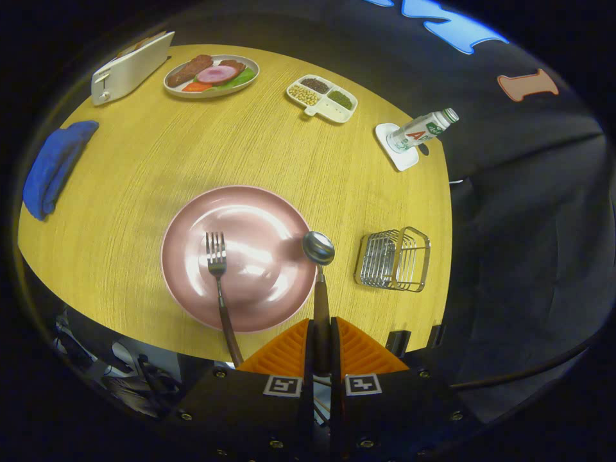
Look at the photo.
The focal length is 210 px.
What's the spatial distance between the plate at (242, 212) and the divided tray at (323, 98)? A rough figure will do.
36 centimeters
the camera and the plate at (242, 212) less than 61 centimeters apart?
yep
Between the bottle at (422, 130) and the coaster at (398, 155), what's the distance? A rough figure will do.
11 centimeters
